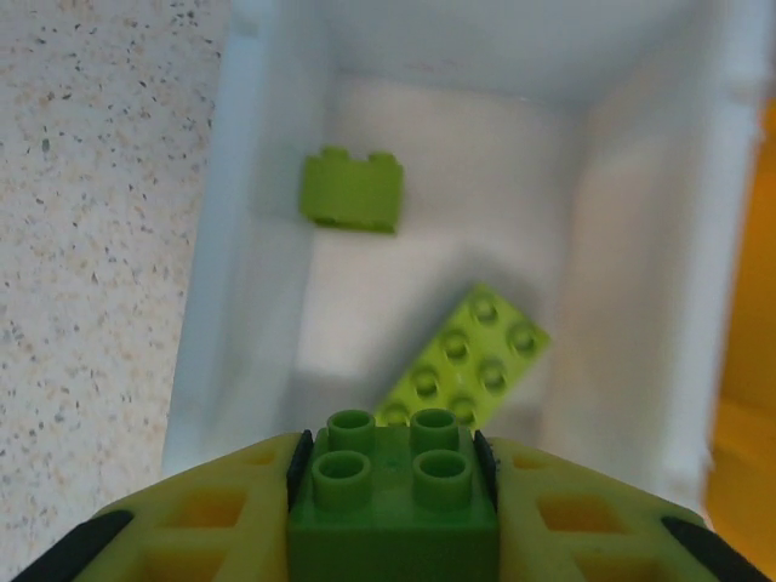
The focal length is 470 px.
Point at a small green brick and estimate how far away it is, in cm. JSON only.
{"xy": [394, 503], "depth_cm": 7.1}
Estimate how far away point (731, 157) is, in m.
0.10
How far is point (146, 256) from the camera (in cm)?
18.6
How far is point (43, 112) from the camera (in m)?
0.19
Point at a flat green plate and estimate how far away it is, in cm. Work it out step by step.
Location: (467, 358)
Edges: (424, 346), (499, 406)
Apparent span = √((499 - 424)² + (406 - 346)²) = 96 px
Real span ≈ 3.2 cm
Depth = focal length · real span / apparent span = 470 · 3.2 / 96 = 15.7 cm
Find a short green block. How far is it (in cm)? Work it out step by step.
Location: (352, 190)
Edges: (301, 183), (402, 195)
Apparent span = √((402 - 301)² + (195 - 183)²) = 102 px
Real span ≈ 3.2 cm
Depth = focal length · real span / apparent span = 470 · 3.2 / 102 = 14.7 cm
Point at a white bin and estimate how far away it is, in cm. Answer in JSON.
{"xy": [237, 255], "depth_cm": 11.6}
